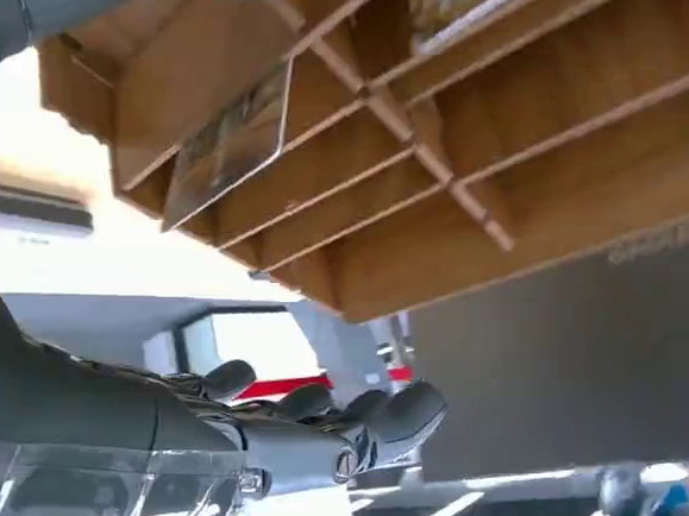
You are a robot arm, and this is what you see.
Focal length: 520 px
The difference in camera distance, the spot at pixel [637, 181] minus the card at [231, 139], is 50 millimeters.
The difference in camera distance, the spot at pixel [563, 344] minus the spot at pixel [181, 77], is 145 millimeters.
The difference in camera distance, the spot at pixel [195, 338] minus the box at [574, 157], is 3169 millimeters.
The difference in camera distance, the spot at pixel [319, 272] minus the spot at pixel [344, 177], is 85 millimeters.
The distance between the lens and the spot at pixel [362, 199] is 218 millimeters.
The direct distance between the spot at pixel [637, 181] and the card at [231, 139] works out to 157 millimeters.
